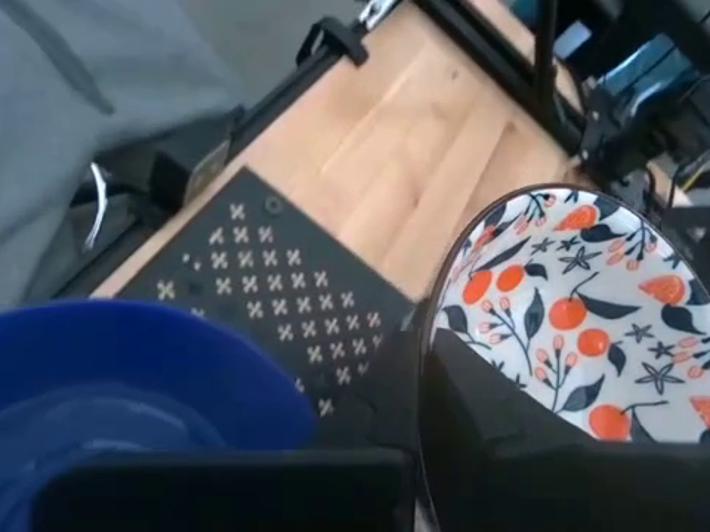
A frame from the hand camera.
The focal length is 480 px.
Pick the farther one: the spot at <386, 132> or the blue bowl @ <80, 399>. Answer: The spot at <386, 132>.
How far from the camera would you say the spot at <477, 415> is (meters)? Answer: 0.07m.
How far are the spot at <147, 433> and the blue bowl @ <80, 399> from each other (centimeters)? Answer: 2cm.
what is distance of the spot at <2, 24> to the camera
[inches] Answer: 17in.
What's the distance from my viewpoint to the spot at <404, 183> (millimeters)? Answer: 473mm.
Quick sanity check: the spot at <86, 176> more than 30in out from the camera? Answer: No.
